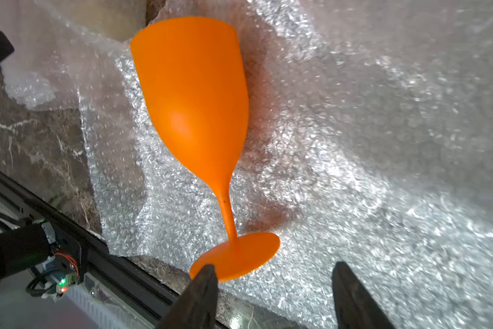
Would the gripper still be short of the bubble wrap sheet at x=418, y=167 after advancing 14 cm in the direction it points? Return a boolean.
False

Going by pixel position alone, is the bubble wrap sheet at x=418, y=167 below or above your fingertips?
Above

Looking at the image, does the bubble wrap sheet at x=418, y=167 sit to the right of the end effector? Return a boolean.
True

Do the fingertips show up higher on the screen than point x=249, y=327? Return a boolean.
True

